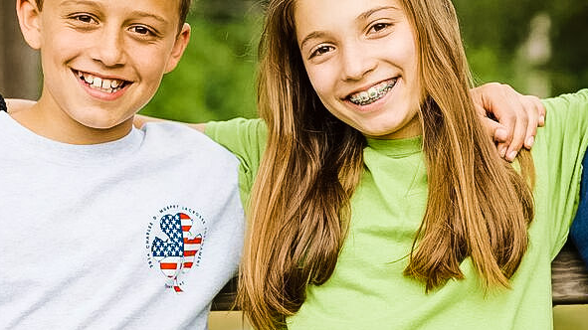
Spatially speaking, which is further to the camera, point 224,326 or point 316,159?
point 224,326

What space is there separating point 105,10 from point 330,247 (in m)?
0.76

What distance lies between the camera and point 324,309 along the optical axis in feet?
9.17

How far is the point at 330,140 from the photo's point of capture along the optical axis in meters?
3.02

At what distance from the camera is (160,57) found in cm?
292

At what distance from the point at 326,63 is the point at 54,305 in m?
0.83

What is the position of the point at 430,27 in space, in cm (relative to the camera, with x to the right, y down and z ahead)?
(32, -33, 287)

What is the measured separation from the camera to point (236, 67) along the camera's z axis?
25267 millimetres

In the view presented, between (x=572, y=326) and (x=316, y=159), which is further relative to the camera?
(x=572, y=326)

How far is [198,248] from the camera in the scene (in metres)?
2.90

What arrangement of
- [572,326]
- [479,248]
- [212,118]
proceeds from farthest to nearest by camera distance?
1. [212,118]
2. [572,326]
3. [479,248]

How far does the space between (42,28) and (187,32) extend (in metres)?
0.34

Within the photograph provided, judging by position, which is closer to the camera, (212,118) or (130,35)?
(130,35)

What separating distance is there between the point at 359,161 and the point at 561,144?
49cm

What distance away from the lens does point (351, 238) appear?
284cm

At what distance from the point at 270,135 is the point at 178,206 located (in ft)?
0.94

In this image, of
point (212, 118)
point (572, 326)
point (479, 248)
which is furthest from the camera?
point (212, 118)

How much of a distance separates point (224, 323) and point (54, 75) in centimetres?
880

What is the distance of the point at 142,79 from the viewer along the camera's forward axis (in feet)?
9.53

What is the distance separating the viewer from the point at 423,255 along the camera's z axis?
2718 mm

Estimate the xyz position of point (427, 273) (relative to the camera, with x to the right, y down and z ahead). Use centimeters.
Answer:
(30, 24, 272)

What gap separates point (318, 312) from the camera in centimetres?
279

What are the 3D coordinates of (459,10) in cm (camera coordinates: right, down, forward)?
(142, -134, 1050)
